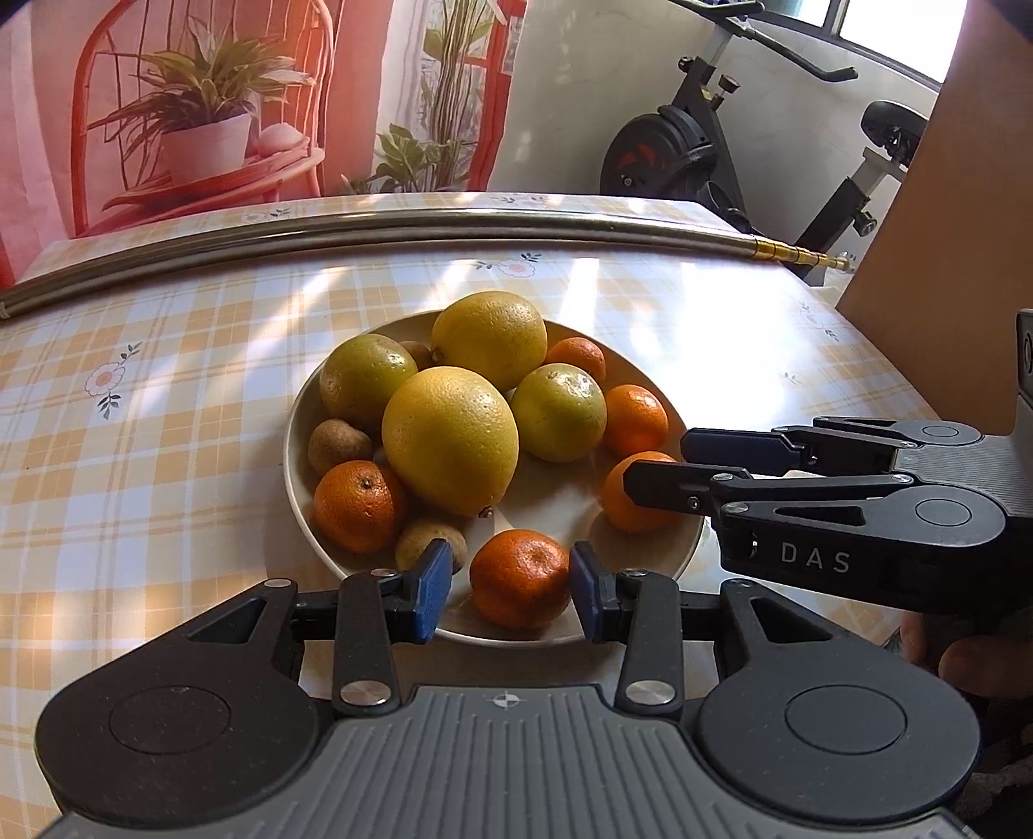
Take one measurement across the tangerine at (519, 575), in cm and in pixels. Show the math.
Real span ≈ 3.2 cm
Edge pixels: (519, 529), (519, 628)
Span in the image = 628 − 529 = 99 px
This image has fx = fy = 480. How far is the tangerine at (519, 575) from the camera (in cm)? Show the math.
Distance = focal length × real span / span in the image = 480 × 3.2 / 99 = 15.5 cm
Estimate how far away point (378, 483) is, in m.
0.18
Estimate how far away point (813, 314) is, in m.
0.45
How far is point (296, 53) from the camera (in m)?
0.48
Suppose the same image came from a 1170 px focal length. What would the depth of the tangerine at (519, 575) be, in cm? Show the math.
Distance = focal length × real span / span in the image = 1170 × 3.2 / 99 = 37.8 cm
